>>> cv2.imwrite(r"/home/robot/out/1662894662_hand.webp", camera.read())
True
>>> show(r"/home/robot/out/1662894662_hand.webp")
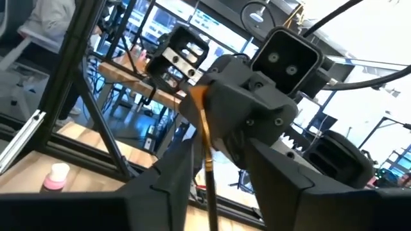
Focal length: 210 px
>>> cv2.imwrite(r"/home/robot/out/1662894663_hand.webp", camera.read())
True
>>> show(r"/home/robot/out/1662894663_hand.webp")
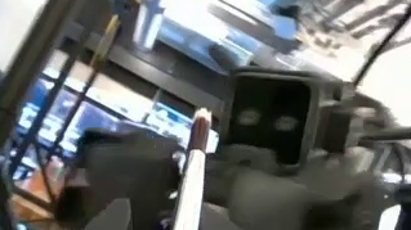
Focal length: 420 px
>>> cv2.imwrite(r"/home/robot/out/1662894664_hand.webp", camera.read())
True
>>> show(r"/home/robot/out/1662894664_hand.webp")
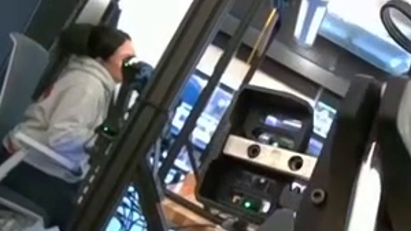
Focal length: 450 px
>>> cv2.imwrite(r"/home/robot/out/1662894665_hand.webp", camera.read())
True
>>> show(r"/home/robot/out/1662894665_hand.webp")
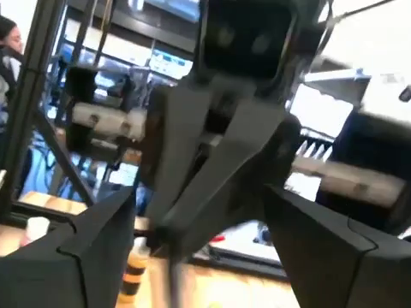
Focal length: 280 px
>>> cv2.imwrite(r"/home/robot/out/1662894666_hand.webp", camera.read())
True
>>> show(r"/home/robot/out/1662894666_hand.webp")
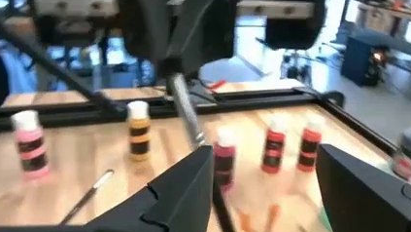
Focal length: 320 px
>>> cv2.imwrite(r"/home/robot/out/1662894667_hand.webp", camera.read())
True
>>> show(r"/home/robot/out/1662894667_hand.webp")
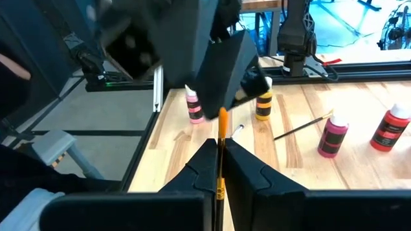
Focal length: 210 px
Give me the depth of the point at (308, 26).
The camera is 0.492 m from the point at (308, 26).
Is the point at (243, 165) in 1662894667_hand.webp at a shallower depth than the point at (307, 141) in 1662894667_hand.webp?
yes
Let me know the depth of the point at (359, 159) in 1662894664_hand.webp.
That's 0.093 m.
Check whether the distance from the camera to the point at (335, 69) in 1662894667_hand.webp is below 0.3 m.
no
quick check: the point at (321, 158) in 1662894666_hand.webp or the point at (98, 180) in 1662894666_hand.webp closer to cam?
The nearer one is the point at (321, 158) in 1662894666_hand.webp.
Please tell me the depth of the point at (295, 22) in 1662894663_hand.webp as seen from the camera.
I'd say 3.192 m.
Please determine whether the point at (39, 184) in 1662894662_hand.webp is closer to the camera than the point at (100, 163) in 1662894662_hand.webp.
yes
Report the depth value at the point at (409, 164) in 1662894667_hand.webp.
I'd estimate 0.363 m.
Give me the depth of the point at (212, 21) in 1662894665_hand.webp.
0.141 m.
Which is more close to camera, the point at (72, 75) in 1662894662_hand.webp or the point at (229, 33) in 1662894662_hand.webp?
That's the point at (72, 75) in 1662894662_hand.webp.
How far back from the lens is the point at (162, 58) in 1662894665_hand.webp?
Roughly 3.594 m.
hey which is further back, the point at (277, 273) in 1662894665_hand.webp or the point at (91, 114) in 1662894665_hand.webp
The point at (277, 273) in 1662894665_hand.webp is the farther one.
